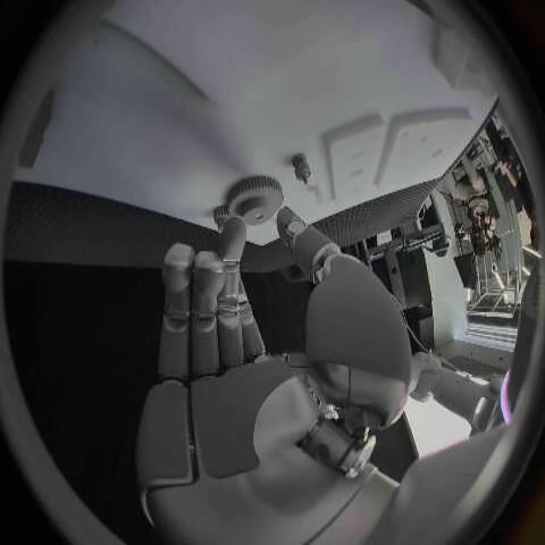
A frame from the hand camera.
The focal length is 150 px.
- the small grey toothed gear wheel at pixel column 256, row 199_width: 5.5 cm
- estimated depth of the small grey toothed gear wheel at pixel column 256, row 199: 13.8 cm
